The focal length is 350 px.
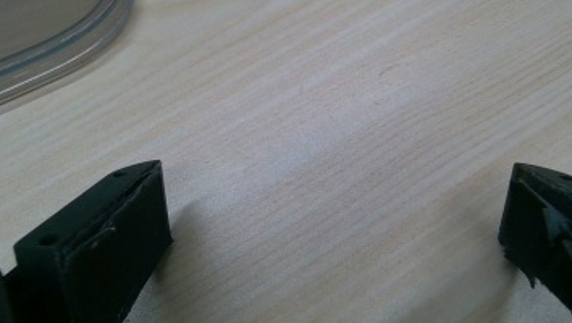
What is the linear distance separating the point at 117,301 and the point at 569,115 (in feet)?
0.456

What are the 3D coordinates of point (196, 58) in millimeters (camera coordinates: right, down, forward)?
(-32, -37, 128)

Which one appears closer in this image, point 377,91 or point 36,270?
point 36,270

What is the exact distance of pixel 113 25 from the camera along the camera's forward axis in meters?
0.132

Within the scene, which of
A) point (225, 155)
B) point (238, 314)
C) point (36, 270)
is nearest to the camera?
point (36, 270)

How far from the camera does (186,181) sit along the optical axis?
10.7cm

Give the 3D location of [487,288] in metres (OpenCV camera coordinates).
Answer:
(0.053, 0.033, 0.089)

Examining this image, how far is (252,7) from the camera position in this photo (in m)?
0.138

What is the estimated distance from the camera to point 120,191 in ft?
0.240

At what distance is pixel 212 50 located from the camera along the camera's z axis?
12.9cm

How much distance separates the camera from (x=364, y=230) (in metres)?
0.098

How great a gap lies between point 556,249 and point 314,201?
0.058 m

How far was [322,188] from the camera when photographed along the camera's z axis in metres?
0.104

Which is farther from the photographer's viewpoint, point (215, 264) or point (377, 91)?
point (377, 91)

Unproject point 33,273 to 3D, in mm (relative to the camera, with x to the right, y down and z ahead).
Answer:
(-40, 18, 58)

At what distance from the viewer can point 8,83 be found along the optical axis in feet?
0.401

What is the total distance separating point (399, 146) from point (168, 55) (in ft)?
0.289

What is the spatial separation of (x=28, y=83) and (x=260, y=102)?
81mm

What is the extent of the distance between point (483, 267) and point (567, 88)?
7.3 centimetres

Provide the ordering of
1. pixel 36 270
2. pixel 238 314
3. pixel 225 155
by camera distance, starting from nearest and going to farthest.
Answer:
pixel 36 270
pixel 238 314
pixel 225 155

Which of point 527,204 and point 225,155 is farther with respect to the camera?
point 225,155

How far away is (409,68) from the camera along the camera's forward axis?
0.398 feet
